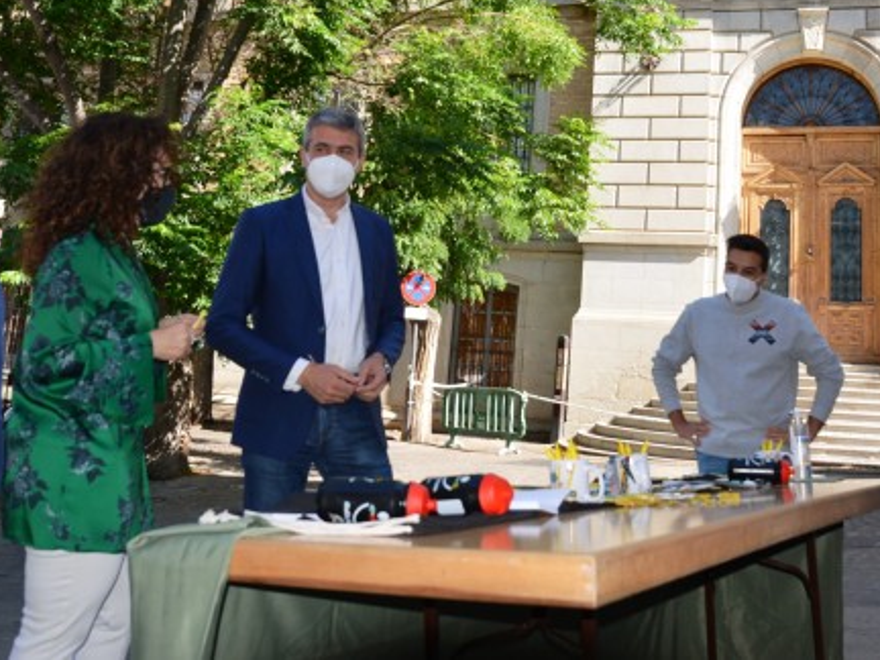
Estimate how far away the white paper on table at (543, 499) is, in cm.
257.0
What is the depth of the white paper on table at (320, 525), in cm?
210.0
